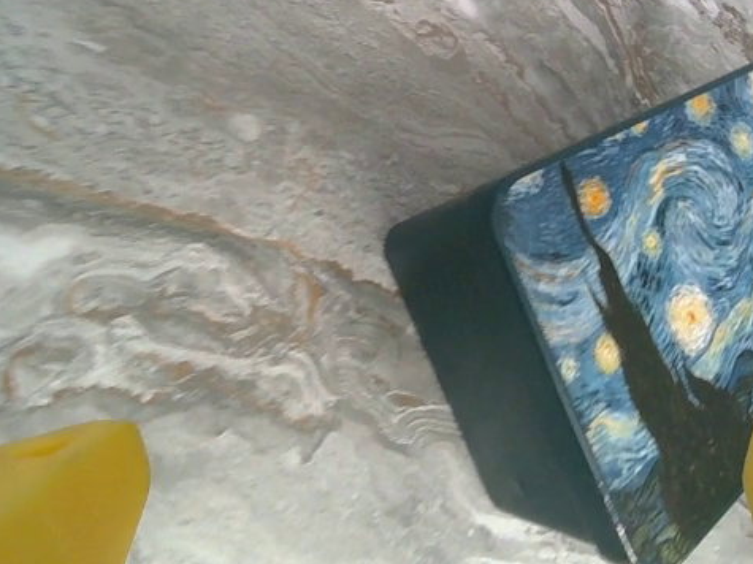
The distance from the fingertips to the starry-night box at pixel <698, 319> is 15 cm.
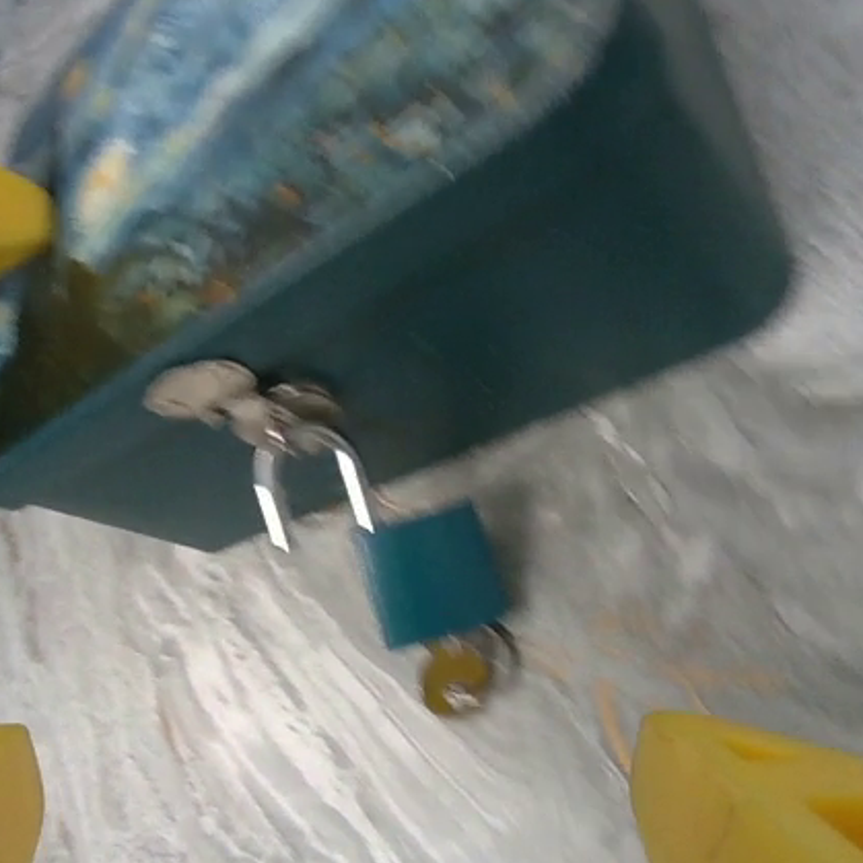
The distance from the fingertips to the small dark brassy blob at pixel <460, 674> is 7 cm.
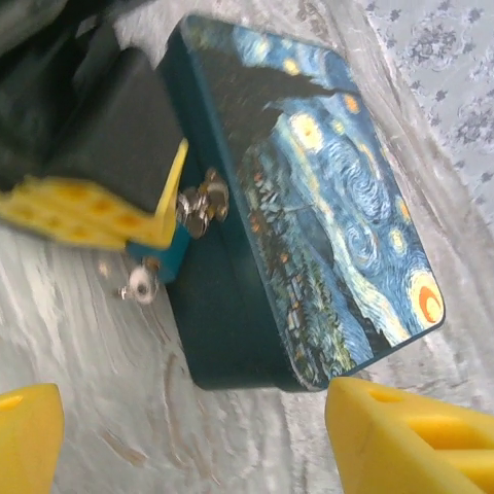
The distance from the fingertips to the painted box at pixel <322, 206> is 12 cm.
